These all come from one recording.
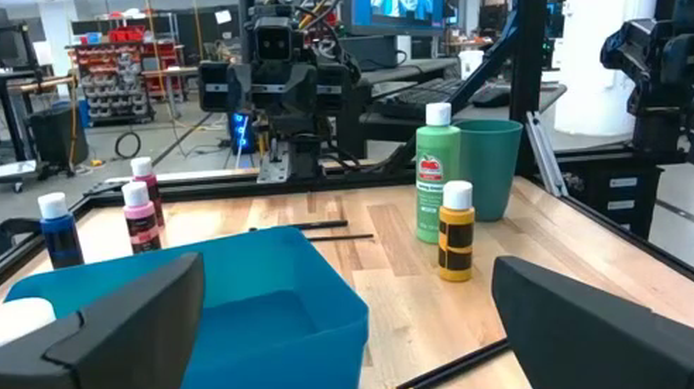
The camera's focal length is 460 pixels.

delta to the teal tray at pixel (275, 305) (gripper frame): 43 mm to the left / 193 mm down / 274 mm forward
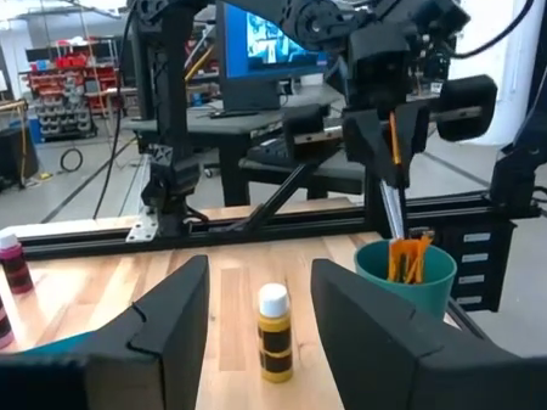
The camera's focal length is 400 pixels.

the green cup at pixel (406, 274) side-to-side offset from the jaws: 146 mm to the right
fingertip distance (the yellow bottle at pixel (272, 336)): 290 mm
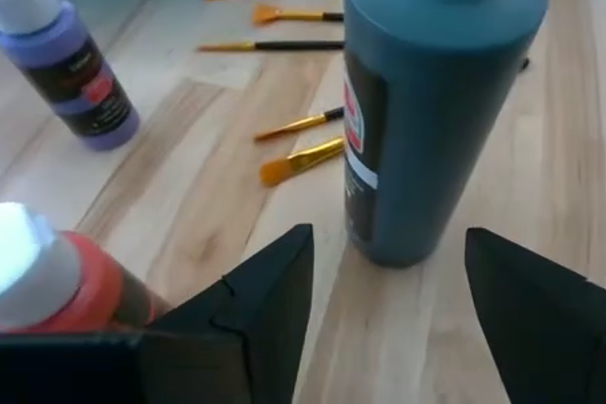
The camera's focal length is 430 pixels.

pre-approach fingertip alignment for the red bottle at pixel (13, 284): 89 mm to the left / 4 mm down
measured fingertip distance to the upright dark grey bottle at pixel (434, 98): 38 mm
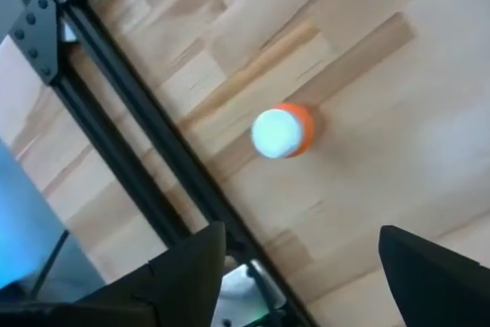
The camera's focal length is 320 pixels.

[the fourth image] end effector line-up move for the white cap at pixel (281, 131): 6 mm to the left / 22 mm up
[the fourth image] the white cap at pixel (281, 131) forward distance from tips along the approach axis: 73 mm
